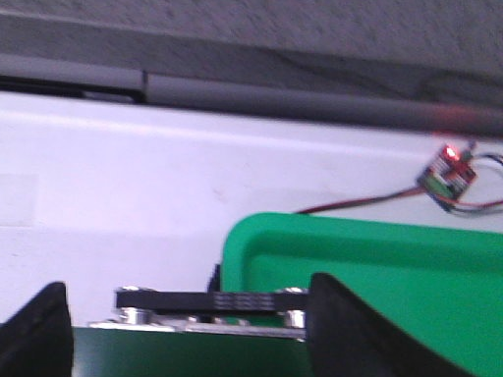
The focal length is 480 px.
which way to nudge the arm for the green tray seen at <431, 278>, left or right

Right for the green tray seen at <431, 278>.

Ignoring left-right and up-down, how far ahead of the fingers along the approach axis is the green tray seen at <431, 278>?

0.212 metres along the approach axis.

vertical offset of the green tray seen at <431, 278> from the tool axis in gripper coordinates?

Move 0.119 metres down.

